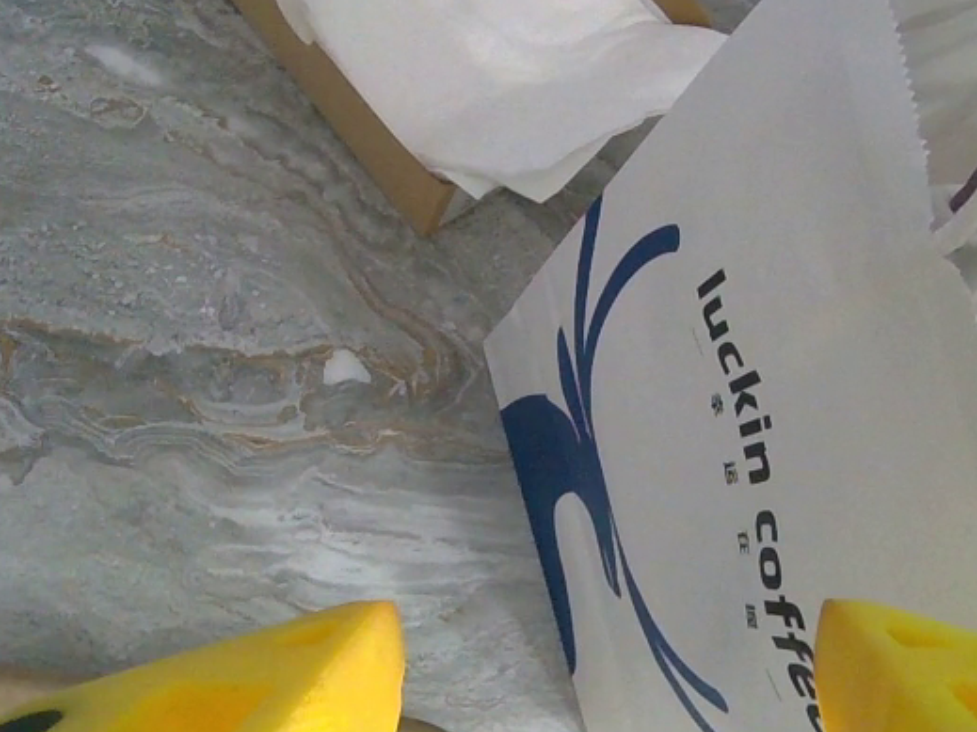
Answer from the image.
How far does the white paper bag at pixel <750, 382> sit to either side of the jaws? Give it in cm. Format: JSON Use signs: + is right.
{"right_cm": 4}
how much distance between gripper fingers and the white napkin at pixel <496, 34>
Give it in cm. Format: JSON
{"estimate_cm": 39}
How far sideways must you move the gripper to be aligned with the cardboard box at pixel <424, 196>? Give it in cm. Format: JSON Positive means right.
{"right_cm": -9}
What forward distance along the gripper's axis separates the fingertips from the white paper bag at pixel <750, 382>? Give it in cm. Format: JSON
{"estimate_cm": 10}
